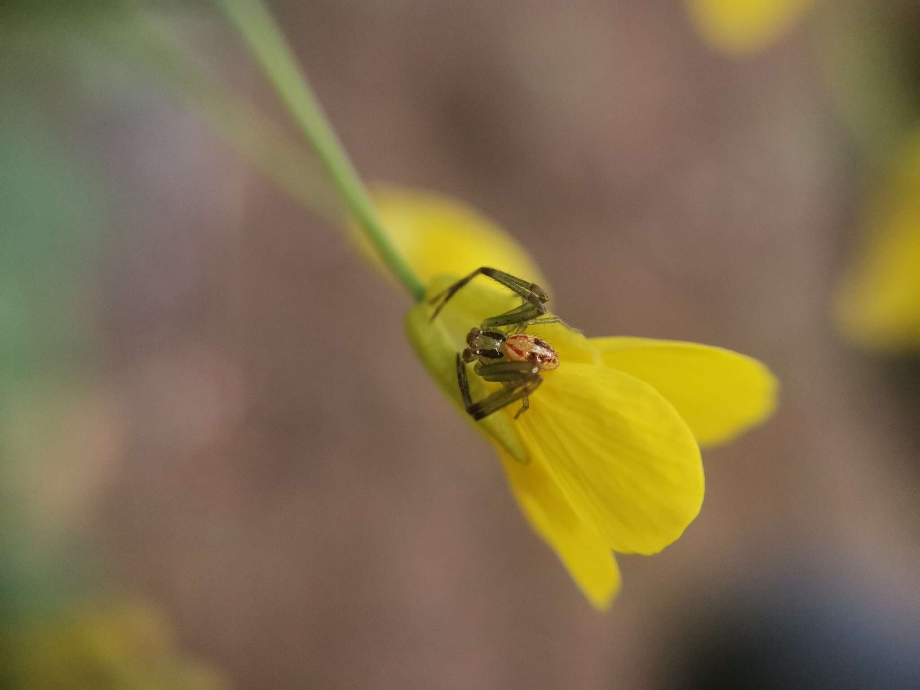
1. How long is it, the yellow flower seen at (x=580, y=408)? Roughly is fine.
~3 cm
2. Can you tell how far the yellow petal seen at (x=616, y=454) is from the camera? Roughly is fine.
~5 cm
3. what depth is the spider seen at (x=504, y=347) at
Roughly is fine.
~6 cm
